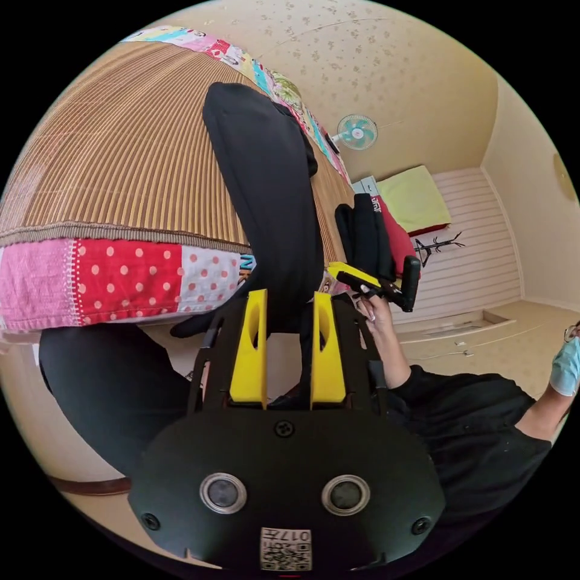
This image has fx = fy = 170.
> Pixel (x=358, y=199) — depth? (Unit: inches) No need to be exact.
29
> depth of pixel (x=397, y=173) relative to pixel (x=222, y=289), how much more
(Unit: inches) No need to be exact.
72
> Of the two, pixel (x=157, y=258) and pixel (x=187, y=273), which one is farther back?
pixel (x=187, y=273)
> Guess how far pixel (x=168, y=319) is from the lens. (Unit: inches) No need to be exact.
10
